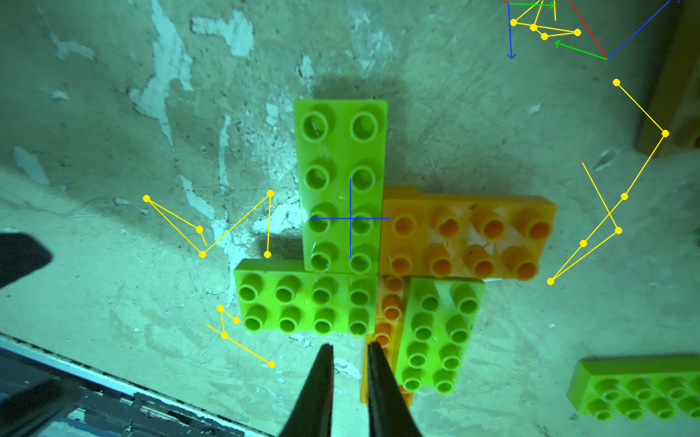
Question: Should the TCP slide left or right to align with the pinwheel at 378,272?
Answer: Right.

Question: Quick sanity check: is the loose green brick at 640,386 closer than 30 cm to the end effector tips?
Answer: Yep

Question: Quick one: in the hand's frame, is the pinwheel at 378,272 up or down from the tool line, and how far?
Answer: Go 2.4 cm up.

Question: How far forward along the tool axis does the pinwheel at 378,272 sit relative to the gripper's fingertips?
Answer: 1.9 cm or so.

